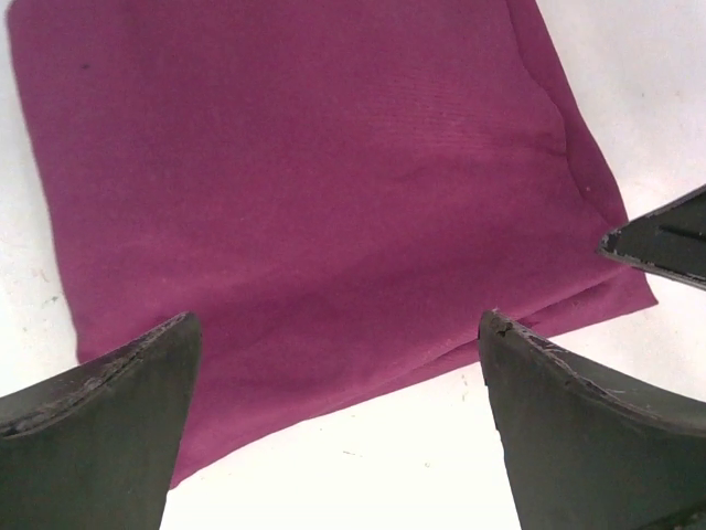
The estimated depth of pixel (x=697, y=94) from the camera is 0.450 meters.
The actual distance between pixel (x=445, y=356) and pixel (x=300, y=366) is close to 0.089 meters.
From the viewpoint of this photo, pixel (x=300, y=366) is 0.273 meters away.
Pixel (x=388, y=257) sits 0.314 meters from the camera.
